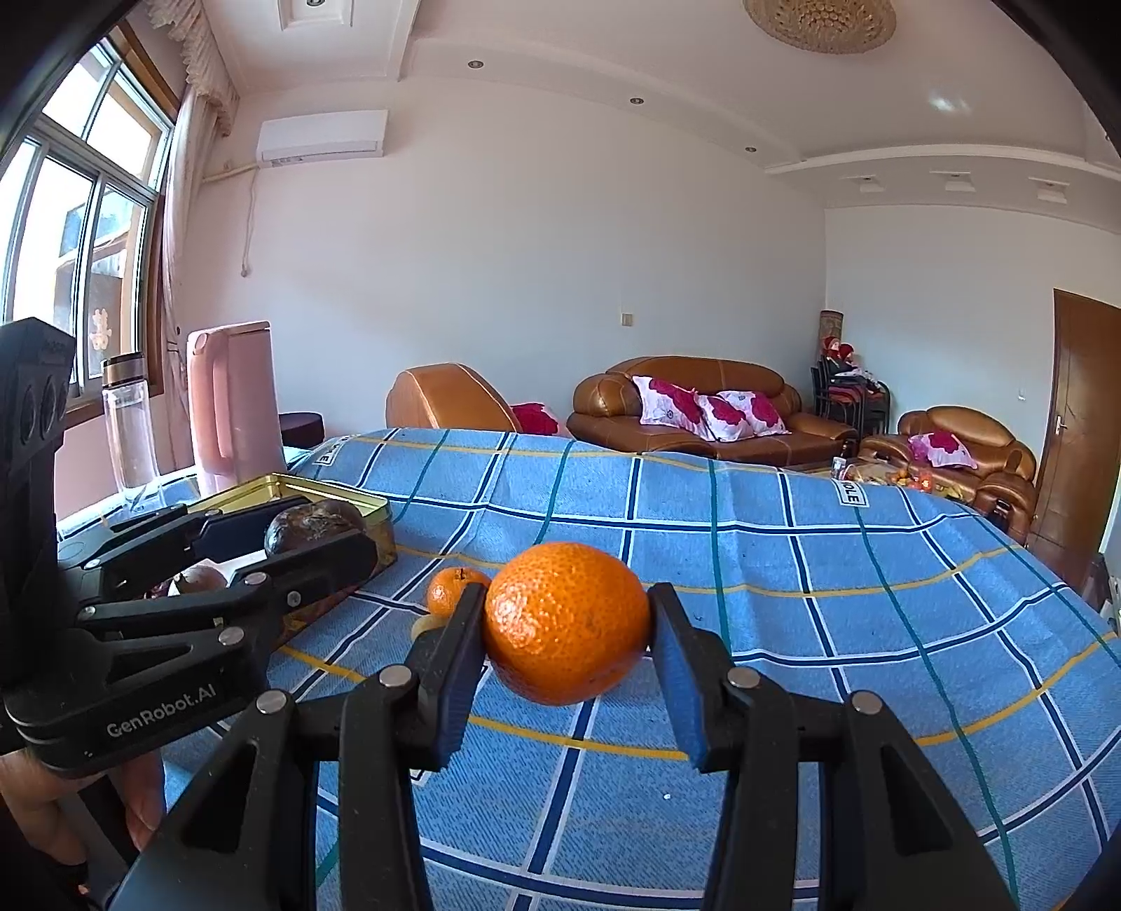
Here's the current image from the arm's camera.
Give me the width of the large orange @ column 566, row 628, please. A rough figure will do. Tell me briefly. Just about 4 centimeters.
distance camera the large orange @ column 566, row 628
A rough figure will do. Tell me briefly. Roughly 9 centimeters.
